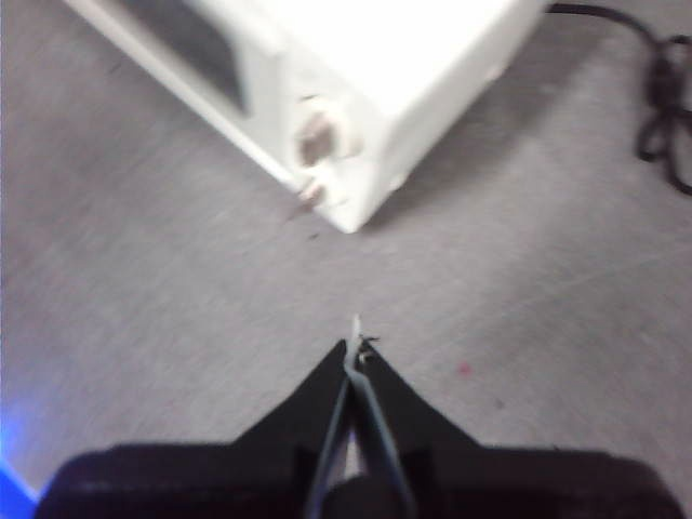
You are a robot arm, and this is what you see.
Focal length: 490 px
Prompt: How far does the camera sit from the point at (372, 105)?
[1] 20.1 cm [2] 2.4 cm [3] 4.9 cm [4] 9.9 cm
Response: [1] 20.1 cm

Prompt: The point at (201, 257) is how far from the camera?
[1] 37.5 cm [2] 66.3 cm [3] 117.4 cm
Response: [1] 37.5 cm

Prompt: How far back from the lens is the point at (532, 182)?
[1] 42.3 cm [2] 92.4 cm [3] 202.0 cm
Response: [1] 42.3 cm

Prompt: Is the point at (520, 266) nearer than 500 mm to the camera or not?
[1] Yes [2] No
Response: [1] Yes

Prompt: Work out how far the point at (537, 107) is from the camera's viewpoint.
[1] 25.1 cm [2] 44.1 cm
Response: [2] 44.1 cm

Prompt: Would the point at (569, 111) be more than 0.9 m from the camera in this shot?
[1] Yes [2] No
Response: [2] No

